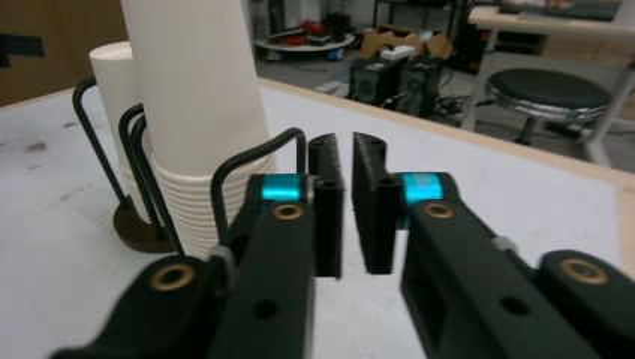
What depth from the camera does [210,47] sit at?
15.1 cm

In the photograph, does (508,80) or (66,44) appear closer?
(508,80)

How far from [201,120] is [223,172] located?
2.9cm

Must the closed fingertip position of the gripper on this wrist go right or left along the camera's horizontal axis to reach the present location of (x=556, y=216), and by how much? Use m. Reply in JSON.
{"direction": "right", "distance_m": 0.226}

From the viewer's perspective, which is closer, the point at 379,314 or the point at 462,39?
the point at 379,314

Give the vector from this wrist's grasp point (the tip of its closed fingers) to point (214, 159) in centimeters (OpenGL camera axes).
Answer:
(-6.4, 1.7, -6.4)

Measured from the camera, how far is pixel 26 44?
38.5 cm

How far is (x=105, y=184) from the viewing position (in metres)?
0.36

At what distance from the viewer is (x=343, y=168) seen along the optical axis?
1.275 feet

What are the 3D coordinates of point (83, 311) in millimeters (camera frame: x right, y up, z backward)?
(-170, -97, -235)

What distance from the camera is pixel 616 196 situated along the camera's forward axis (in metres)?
0.35

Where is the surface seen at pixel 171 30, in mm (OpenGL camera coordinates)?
(-64, 65, -142)

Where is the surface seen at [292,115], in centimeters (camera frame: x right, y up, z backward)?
(-3.8, 9.7, -50.4)

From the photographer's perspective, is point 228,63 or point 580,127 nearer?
point 228,63

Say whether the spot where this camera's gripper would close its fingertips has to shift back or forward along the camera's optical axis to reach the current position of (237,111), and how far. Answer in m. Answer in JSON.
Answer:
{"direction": "forward", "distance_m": 0.057}

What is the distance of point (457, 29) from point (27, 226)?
9.325ft

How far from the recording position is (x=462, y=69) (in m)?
2.50

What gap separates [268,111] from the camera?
1.698ft

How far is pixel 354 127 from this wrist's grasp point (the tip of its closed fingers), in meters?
0.37

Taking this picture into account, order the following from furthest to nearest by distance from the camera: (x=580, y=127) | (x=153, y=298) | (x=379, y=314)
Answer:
(x=580, y=127) > (x=379, y=314) > (x=153, y=298)

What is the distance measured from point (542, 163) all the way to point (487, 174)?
8.4cm

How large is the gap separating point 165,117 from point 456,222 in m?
0.15

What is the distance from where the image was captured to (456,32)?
246.8cm

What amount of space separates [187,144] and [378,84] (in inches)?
62.34

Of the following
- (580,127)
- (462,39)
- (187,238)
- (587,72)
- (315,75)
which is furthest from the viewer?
(315,75)

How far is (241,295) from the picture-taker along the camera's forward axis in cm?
4.8

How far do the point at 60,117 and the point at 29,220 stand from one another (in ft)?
0.86
